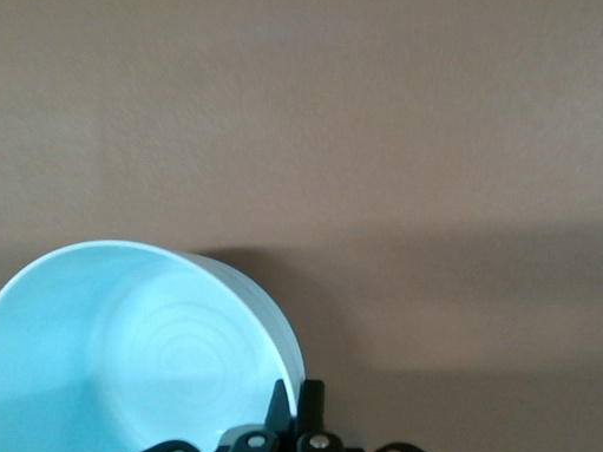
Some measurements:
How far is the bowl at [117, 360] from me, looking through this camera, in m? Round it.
About 0.20 meters

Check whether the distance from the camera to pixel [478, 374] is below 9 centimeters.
No

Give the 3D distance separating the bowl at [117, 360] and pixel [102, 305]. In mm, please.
About 26 millimeters

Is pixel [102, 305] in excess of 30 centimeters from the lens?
No

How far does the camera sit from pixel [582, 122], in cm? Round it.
About 17 centimeters

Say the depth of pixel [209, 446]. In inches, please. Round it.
About 8 inches

